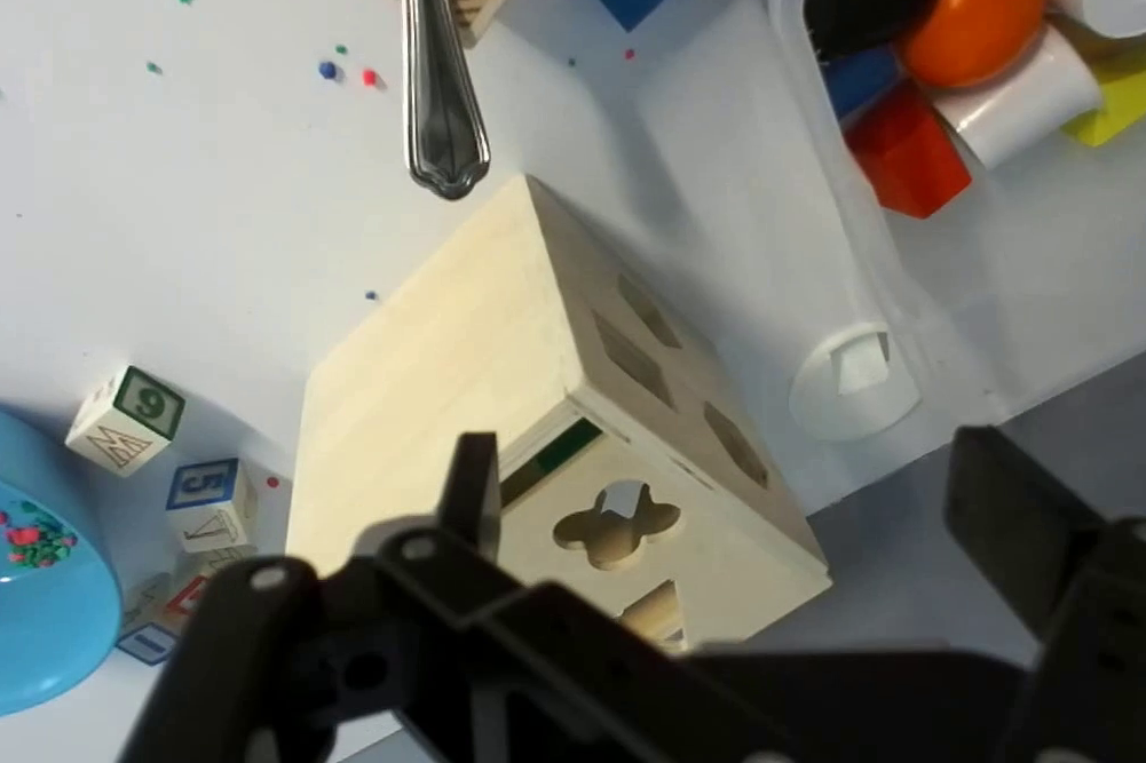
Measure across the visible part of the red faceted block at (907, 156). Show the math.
True size ≈ 5.0 cm
Endpoints: (876, 101), (938, 209)
Size in the image = √((938 - 876)² + (209 - 101)²) = 125 px
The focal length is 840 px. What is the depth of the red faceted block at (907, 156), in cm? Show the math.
Distance = focal length · true size / size in the image = 840 · 5.0 / 125 = 33.6 cm
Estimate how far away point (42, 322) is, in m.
0.346
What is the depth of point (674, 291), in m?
0.394
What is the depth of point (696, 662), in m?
0.092
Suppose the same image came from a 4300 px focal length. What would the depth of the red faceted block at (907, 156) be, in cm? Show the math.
Distance = focal length · true size / size in the image = 4300 · 5.0 / 125 = 172.0 cm
